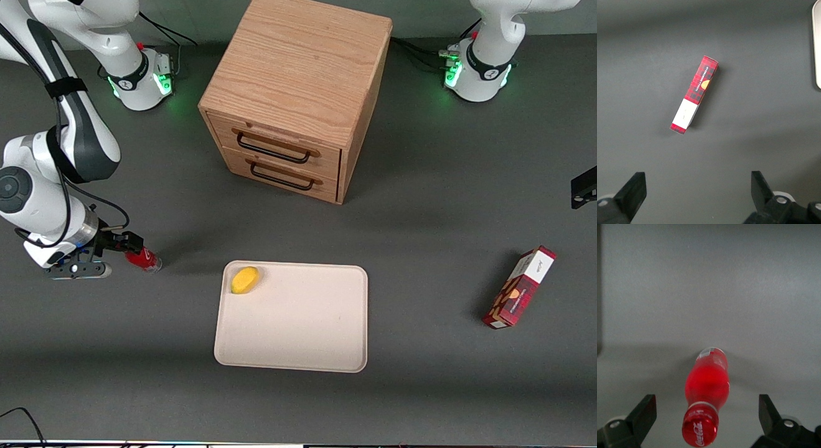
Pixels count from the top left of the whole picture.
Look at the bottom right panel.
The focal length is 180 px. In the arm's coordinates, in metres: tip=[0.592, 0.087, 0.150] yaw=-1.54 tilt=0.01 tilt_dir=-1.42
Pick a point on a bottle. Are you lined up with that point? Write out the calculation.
Bottle: pixel (706, 385)
Where the gripper would land: (705, 398)
Offset right in the picture ≈ 0.000 m
Offset up in the picture ≈ 0.003 m
Picture right, in the arm's axes = (cos(yaw), sin(yaw)) = (cos(-1.54), sin(-1.54)) = (0.031, -1.000)
Picture up, in the arm's axes = (-sin(yaw), cos(yaw)) = (1.000, 0.031)
Move = offset right × picture right + offset up × picture up = 0.000 × (0.031, -1.000) + 0.003 × (1.000, 0.031) = (0.003, 0.000) m
Target = tip + move = (0.592, 0.087) + (0.003, 0.000) = (0.595, 0.087) m
Length of the move = √(0.003² + 0.000²) = 0.003 m
Lined up (within 0.02 m)? 0.003 < 0.02, so yes
